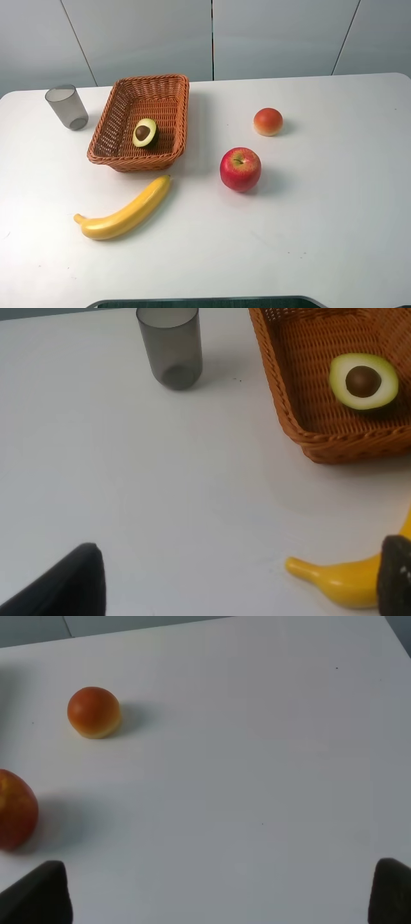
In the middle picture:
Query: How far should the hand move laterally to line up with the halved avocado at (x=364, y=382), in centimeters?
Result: Right: 16.7 centimeters.
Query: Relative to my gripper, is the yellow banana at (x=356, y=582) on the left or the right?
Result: Right.
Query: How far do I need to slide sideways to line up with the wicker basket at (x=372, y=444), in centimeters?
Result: Right: 15.1 centimeters.
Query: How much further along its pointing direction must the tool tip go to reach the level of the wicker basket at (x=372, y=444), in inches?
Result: Approximately 9.2 inches.
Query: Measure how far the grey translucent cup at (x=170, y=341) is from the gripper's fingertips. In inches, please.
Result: Approximately 14.2 inches.
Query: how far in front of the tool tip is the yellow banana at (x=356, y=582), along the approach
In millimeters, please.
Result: Approximately 137 millimeters.
